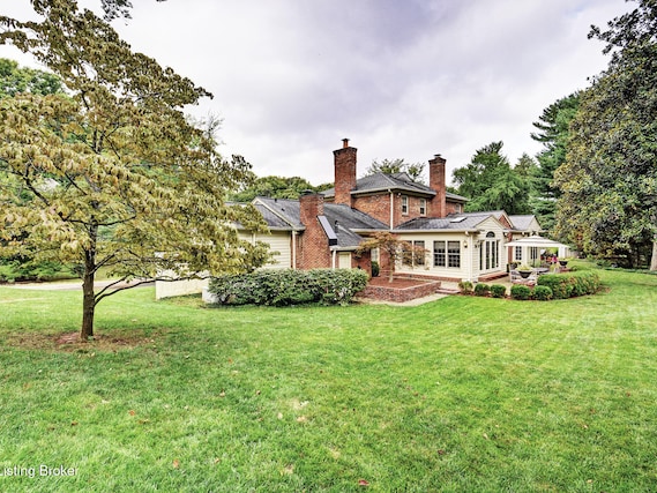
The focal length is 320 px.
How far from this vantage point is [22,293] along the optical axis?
13.6m

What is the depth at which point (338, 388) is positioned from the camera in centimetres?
514

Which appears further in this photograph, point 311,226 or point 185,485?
point 311,226

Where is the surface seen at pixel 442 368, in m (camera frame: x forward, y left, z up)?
(6.16, -2.14, -2.30)

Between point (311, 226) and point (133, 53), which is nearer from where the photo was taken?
point (133, 53)

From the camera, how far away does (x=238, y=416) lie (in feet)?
13.6

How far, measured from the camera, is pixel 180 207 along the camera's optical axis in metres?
4.86

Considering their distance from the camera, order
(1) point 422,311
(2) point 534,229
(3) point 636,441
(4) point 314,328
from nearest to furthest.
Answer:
(3) point 636,441 → (4) point 314,328 → (1) point 422,311 → (2) point 534,229

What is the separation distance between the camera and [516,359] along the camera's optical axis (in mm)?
6823

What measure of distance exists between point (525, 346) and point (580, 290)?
385 inches

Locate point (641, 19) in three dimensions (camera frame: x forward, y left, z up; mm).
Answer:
(5174, -4845, 3528)

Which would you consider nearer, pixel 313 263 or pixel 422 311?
pixel 422 311

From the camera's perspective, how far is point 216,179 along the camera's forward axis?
6704 millimetres

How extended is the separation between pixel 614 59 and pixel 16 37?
33.9ft

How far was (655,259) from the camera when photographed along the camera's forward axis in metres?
25.6

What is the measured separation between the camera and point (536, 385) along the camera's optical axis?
18.3 feet

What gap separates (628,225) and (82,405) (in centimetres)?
1577

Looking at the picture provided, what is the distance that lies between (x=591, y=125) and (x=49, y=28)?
22238 millimetres

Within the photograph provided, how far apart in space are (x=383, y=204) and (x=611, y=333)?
46.6ft

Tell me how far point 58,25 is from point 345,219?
611 inches

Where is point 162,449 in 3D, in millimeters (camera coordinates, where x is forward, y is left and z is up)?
(3351, 1747, -2132)

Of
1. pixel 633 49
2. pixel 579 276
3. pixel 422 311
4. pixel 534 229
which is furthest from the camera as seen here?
pixel 534 229

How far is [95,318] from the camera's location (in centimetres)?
919
